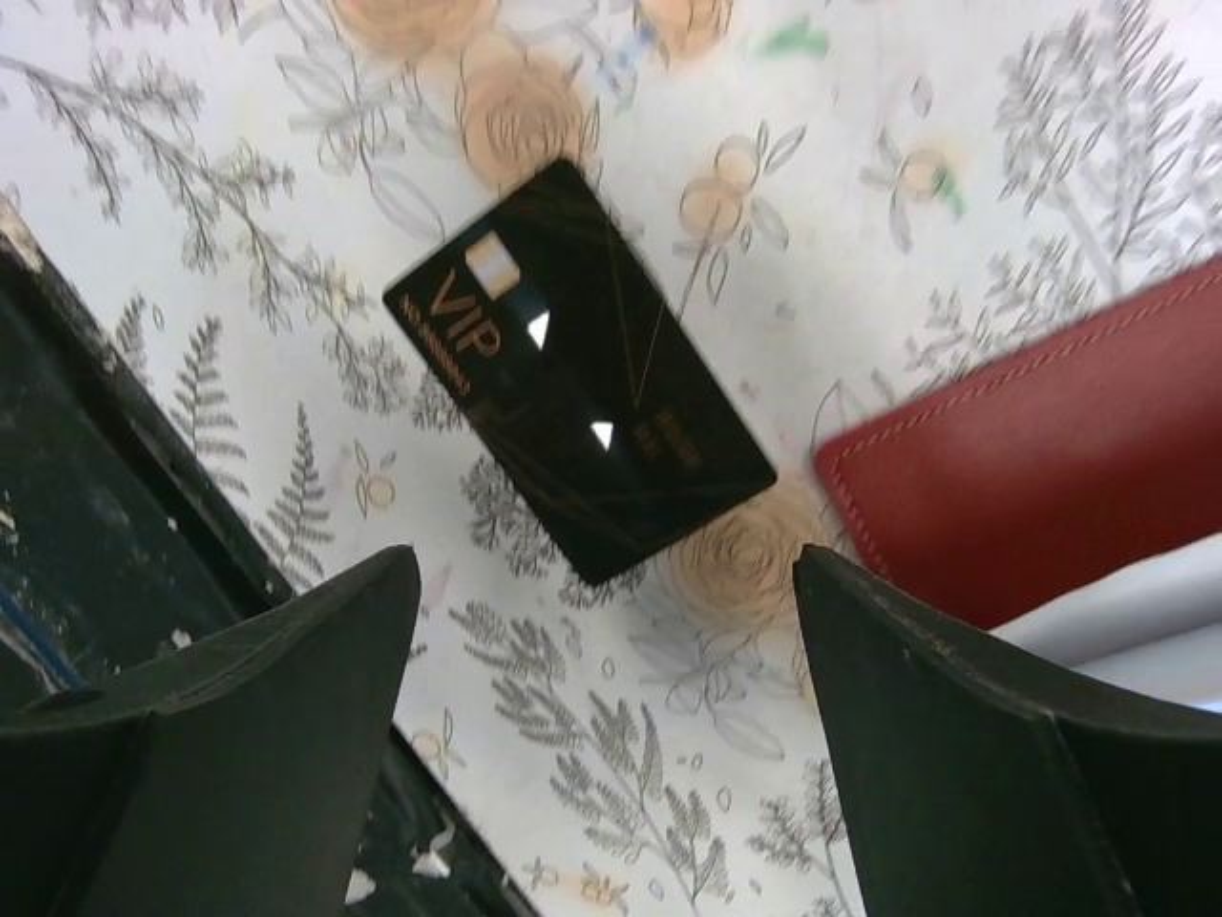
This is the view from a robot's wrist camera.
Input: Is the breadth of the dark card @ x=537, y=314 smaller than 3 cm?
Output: No
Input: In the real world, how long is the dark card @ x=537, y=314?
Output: Roughly 8 cm
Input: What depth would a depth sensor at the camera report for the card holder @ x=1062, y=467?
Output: Roughly 16 cm
